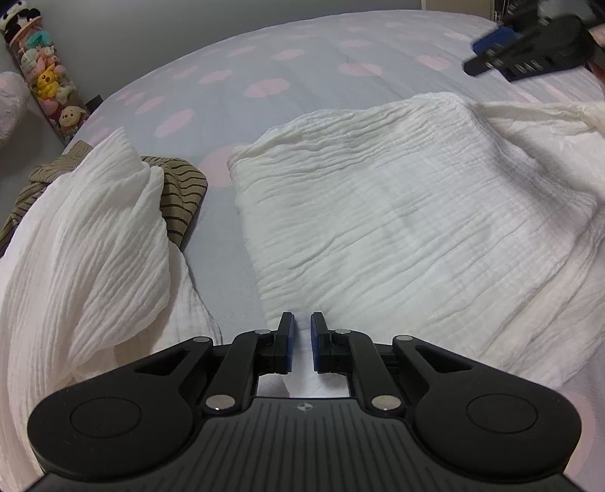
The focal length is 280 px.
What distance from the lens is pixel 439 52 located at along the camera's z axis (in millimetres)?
401

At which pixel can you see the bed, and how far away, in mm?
[235,87], 408 mm

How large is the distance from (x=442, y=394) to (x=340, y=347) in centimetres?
5.1

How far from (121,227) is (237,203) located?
107 mm

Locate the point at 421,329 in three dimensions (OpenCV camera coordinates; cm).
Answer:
(6.6, 4.0, 14.8)

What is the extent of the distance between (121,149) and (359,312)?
0.208 m

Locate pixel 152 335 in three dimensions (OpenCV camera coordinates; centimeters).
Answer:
(-9.8, 4.9, 16.1)

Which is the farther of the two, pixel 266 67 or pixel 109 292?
pixel 266 67

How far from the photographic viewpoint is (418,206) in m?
0.197

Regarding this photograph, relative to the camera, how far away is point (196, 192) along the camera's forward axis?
247mm

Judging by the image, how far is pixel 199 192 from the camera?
0.818 ft

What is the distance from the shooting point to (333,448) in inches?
1.88

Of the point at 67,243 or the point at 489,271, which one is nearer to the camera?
the point at 67,243

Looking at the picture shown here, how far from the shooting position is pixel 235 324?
0.588 feet

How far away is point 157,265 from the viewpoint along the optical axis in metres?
0.164

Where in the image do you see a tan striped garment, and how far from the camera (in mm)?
[182, 193], 240 mm

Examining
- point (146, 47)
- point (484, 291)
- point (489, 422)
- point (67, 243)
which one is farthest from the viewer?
point (146, 47)

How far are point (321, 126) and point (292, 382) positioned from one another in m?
0.225

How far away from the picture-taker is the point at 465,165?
0.700ft
